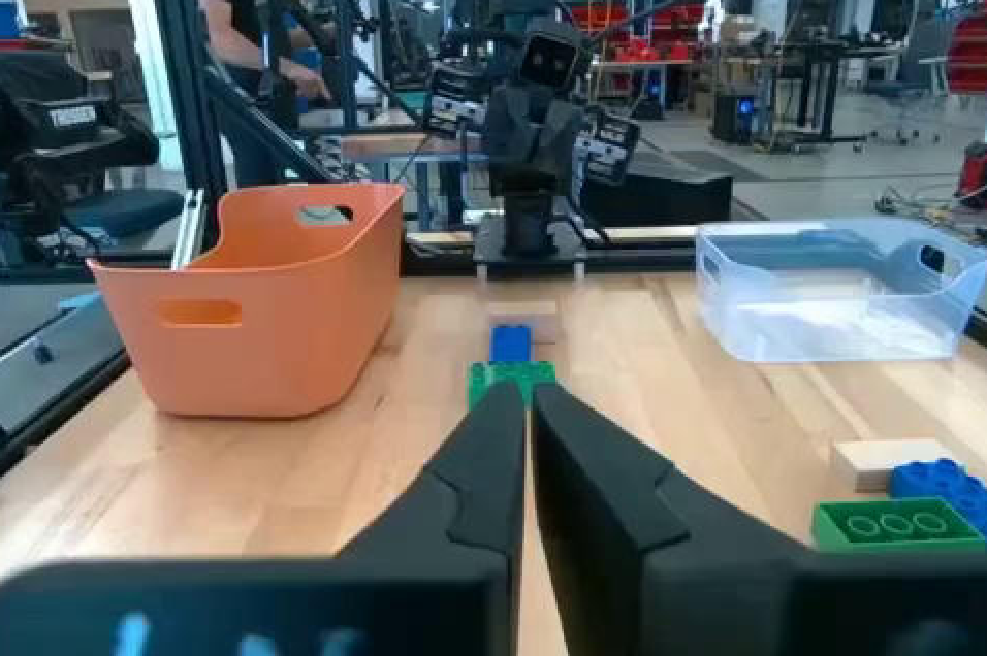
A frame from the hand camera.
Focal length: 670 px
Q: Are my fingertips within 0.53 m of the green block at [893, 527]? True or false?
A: True
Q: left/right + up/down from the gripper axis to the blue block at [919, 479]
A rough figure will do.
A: Right 22 cm, down 15 cm
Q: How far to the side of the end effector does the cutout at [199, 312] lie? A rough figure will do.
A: Left 20 cm
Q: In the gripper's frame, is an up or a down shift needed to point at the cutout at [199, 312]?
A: Down
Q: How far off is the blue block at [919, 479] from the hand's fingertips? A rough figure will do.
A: ~33 cm
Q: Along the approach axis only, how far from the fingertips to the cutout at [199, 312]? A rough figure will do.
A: ~33 cm
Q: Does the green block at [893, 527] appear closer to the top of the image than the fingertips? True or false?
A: False
